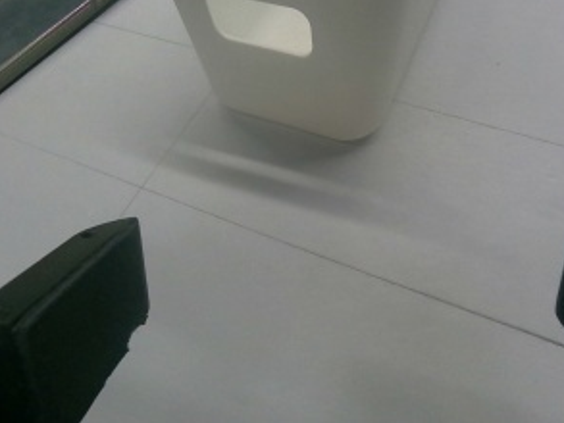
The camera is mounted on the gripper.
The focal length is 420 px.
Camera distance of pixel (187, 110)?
222 mm
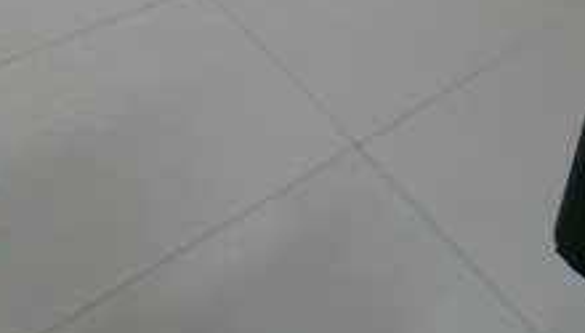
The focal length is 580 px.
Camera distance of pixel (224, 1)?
226 mm
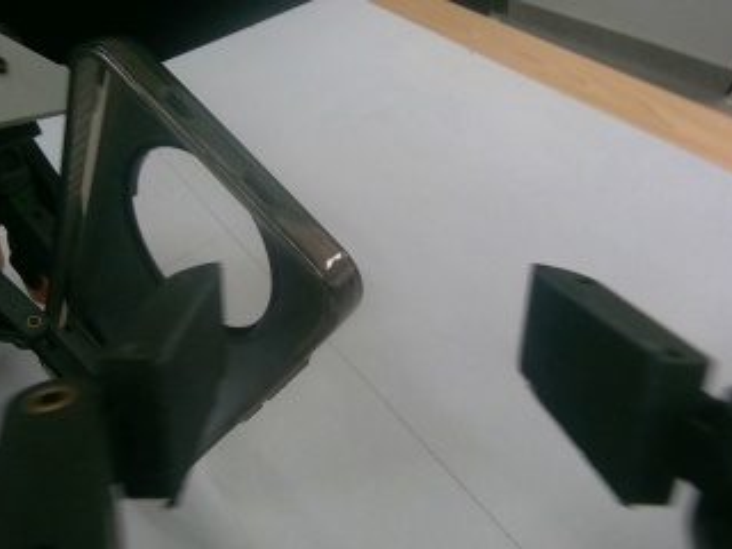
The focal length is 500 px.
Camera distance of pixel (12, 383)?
271 mm
